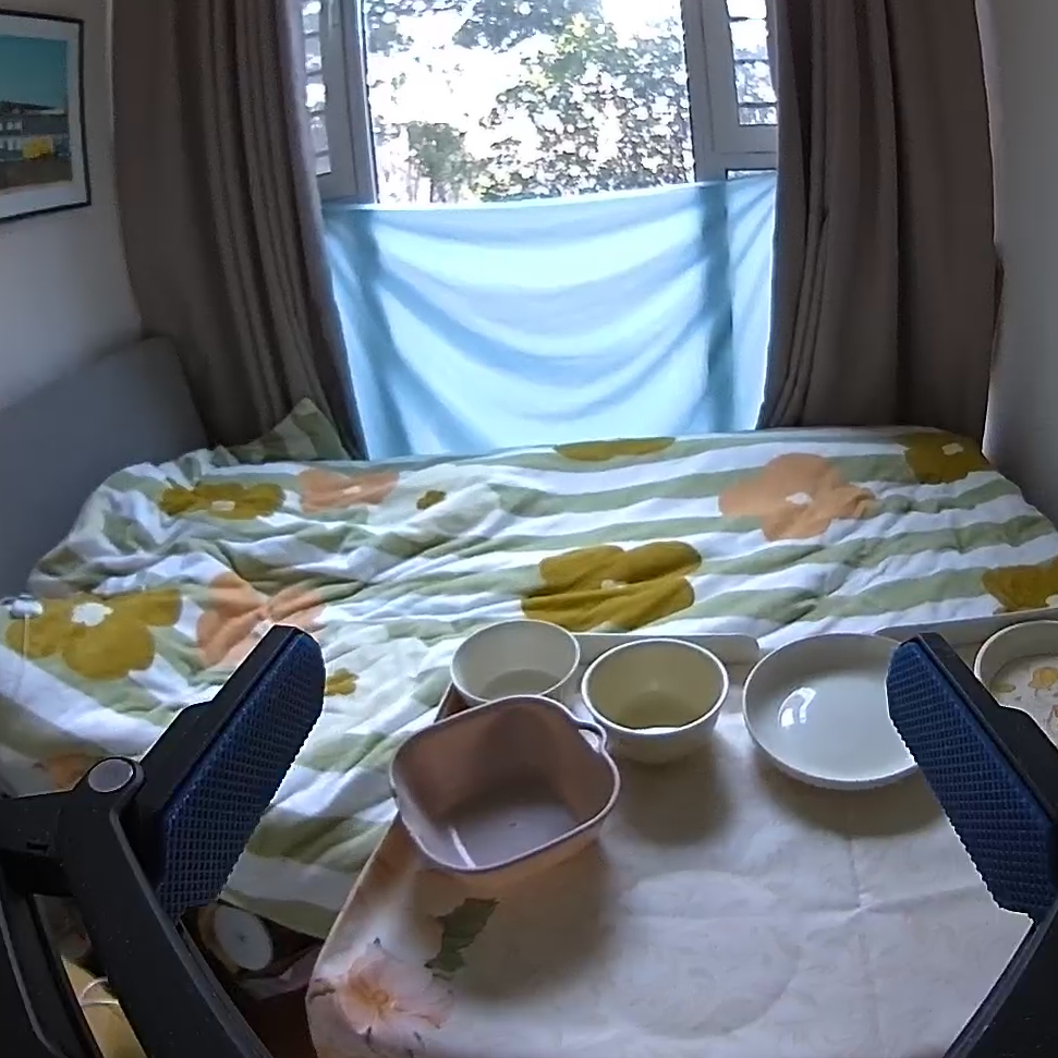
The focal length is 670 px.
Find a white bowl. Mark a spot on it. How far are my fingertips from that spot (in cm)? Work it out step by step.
Where the fingertips would meet: at (607, 624), depth ≈ 13.1 cm
White bowl: at (514, 664), depth ≈ 58.3 cm
Forward = object depth - fingertip depth = 58.3 - 13.1 = 45.2 cm
Right of the fingertips ≈ -8.5 cm
Down from the fingertips ≈ 16.0 cm
Straight-line distance = sqrt(forward^2 + right^2 + down^2) = sqrt(45.2^2 + (-8.5)^2 + 16.0^2) = 48.7 cm
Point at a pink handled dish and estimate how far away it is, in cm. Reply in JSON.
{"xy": [506, 793], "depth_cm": 47.1}
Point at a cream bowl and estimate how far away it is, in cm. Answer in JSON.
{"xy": [656, 696], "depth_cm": 54.1}
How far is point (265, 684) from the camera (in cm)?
9.3
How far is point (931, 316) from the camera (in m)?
1.47
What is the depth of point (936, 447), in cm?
136.3
